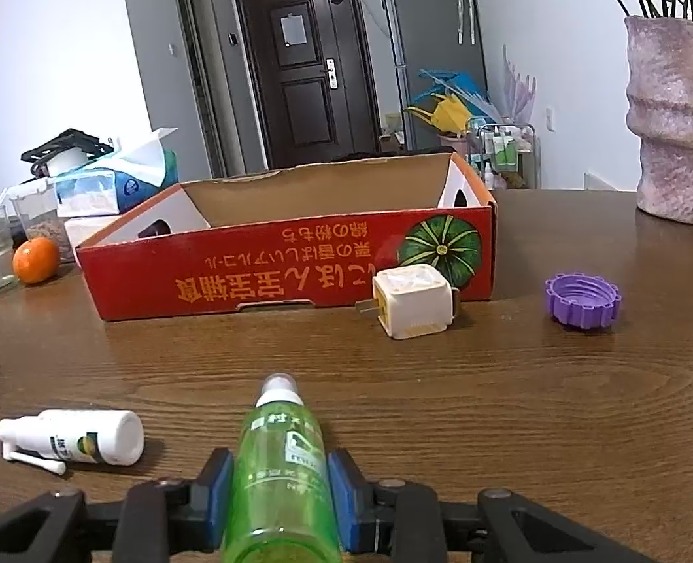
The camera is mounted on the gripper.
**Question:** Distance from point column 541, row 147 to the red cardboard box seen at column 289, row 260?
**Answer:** Approx. 182.4 cm

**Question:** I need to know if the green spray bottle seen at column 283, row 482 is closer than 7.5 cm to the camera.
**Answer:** Nope

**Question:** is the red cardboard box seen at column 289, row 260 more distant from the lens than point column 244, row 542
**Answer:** Yep

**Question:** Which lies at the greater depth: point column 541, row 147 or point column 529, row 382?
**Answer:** Point column 541, row 147

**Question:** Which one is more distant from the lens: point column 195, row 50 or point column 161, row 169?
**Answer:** Point column 195, row 50

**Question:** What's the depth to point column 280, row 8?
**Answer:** Approx. 409.6 cm

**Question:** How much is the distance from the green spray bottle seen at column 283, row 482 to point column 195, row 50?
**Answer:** Approx. 392.3 cm

